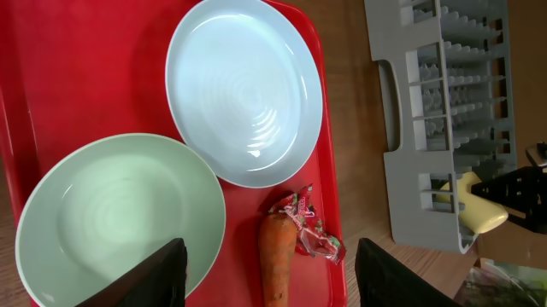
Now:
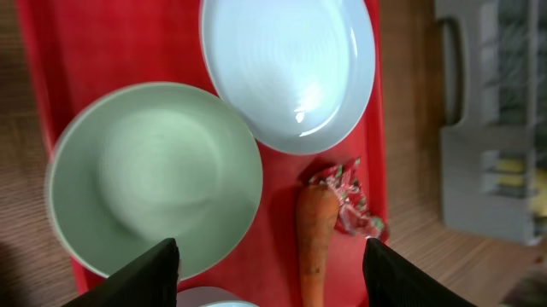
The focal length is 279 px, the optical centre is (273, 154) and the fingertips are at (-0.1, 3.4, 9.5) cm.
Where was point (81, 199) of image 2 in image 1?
[47, 247]
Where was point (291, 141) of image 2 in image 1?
[250, 175]
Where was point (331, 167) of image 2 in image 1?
[287, 196]
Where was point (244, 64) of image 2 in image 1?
[206, 108]
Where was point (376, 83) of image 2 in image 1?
[325, 119]
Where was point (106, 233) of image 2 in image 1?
[71, 277]
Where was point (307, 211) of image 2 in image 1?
[268, 240]
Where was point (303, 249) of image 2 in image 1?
[267, 276]
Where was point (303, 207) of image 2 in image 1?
[265, 236]
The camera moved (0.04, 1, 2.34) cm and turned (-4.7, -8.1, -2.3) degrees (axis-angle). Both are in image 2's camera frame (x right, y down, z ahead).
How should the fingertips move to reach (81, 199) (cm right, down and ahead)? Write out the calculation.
Match in image 1: (47, 247)
Lens distortion: small
Corrected for the turn = (47, 247) rotated by (4.7, 8.1, 2.3) degrees = (107, 207)
Shift in x = 107 − 81 = 26 px
Pixels from centre = 107 − 273 = -166 px
Depth = (focal length × move right − pixels from centre × move ahead) / shift = (279 × 0.04 − (-166) × 2.34) / 26 = (11.16 − (-388.44)) / 26 = 399.6 / 26 = 15.4 cm
Right of the camera ≈ -10.8 cm
Down from the camera ≈ 2.5 cm
Offset = (right, down, depth) − fingertips = (-10.8, 2.5, 15.4) − (-0.1, 3.4, 9.5) = (-10.7, -0.9, 5.9) cm
Is that point where the fingertips would close? no
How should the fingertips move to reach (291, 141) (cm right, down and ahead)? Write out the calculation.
Match in image 1: (250, 175)
Lens distortion: small
Corrected for the turn = (250, 175) rotated by (4.7, 8.1, 2.3) degrees = (289, 152)
Shift in y = 152 − 141 = 11 px
Pixels from centre = 152 − 154 = -2 px
Depth = (focal length × move down − pixels from centre × move ahead) / shift = (279 × 1 − (-2) × 2.34) / 11 = (279 − (-4.68)) / 11 = 283.68 / 11 = 25.8 cm
Right of the camera = (x − centre x) × depth / focal length = (291 − 273) × 25.8 / 279 = 1.7 cm
Down from the camera = (y − centre y) × depth / focal length = (141 − 154) × 25.8 / 279 = -1.2 cm
Offset = (right, down, depth) − fingertips = (1.7, -1.2, 25.8) − (-0.1, 3.4, 9.5) = (1.8, -4.6, 16.3) cm
Is that point where the fingertips would close? no
